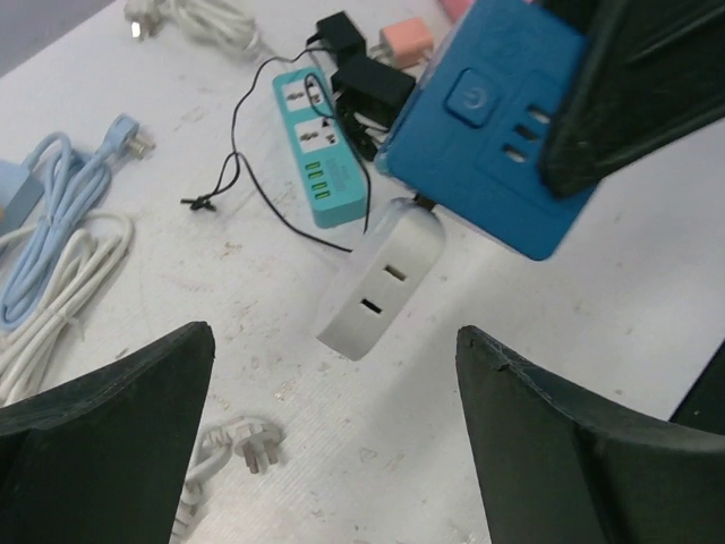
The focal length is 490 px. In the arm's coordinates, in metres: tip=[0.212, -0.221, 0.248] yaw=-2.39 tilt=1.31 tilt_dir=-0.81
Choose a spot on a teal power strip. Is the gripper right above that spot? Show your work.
Teal power strip: pixel (330, 172)
Going straight down, the gripper lands at: (334, 341)
Gap right in the image ≈ -0.022 m
Gap up in the image ≈ 0.211 m
Image right, in the arm's axes = (cos(yaw), sin(yaw)) = (cos(-2.39), sin(-2.39)) = (-0.731, -0.683)
Image up, in the arm's axes = (-sin(yaw), cos(yaw)) = (0.683, -0.731)
Move = gap right * image right + gap up * image up = -0.022 * (-0.731, -0.683) + 0.211 * (0.683, -0.731) = (0.160, -0.139) m
Goal = tip + move = (0.212, -0.221) + (0.160, -0.139) = (0.372, -0.360) m
Length of the move = sqrt(0.160^2 + (-0.139)^2) = 0.212 m
Lined up (within 0.02 m)? 0.212 >= 0.02, so no
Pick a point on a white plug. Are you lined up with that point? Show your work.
White plug: pixel (390, 263)
Going straight down, the gripper lands at: (334, 341)
Gap right in the image ≈ 0.018 m
Gap up in the image ≈ 0.020 m
Image right, in the arm's axes = (cos(yaw), sin(yaw)) = (cos(-2.39), sin(-2.39)) = (-0.731, -0.683)
Image up, in the arm's axes = (-sin(yaw), cos(yaw)) = (0.683, -0.731)
Move = gap right * image right + gap up * image up = 0.018 * (-0.731, -0.683) + 0.020 * (0.683, -0.731) = (0.001, -0.027) m
Goal = tip + move = (0.212, -0.221) + (0.001, -0.027) = (0.213, -0.248) m
Length of the move = sqrt(0.001^2 + (-0.027)^2) = 0.027 m
Lined up (within 0.02 m)? 0.027 >= 0.02, so no
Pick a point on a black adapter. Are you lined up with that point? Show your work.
Black adapter: pixel (374, 87)
Going straight down, the gripper lands at: (334, 341)
Gap right in the image ≈ 0.017 m
Gap up in the image ≈ 0.298 m
Image right, in the arm's axes = (cos(yaw), sin(yaw)) = (cos(-2.39), sin(-2.39)) = (-0.731, -0.683)
Image up, in the arm's axes = (-sin(yaw), cos(yaw)) = (0.683, -0.731)
Move = gap right * image right + gap up * image up = 0.017 * (-0.731, -0.683) + 0.298 * (0.683, -0.731) = (0.191, -0.229) m
Goal = tip + move = (0.212, -0.221) + (0.191, -0.229) = (0.403, -0.450) m
Length of the move = sqrt(0.191^2 + (-0.229)^2) = 0.298 m
Lined up (within 0.02 m)? 0.298 >= 0.02, so no
